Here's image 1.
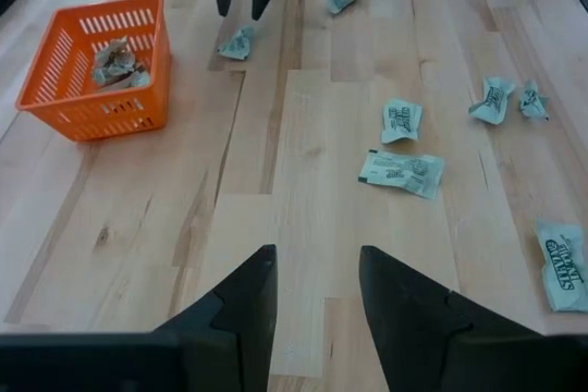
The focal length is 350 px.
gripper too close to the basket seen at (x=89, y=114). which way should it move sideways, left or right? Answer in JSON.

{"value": "right"}

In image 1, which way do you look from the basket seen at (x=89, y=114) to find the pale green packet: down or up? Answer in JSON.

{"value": "down"}

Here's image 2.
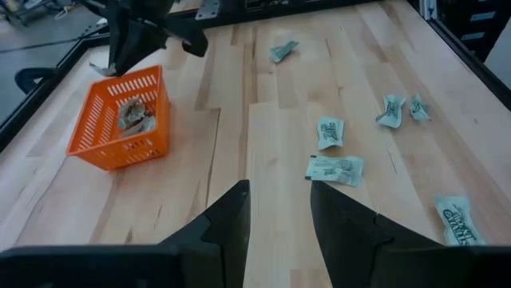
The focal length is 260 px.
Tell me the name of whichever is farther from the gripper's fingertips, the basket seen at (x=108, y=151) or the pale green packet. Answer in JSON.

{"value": "basket"}

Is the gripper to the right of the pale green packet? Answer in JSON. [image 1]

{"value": false}

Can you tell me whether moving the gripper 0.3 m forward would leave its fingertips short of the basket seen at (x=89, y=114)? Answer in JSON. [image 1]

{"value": false}

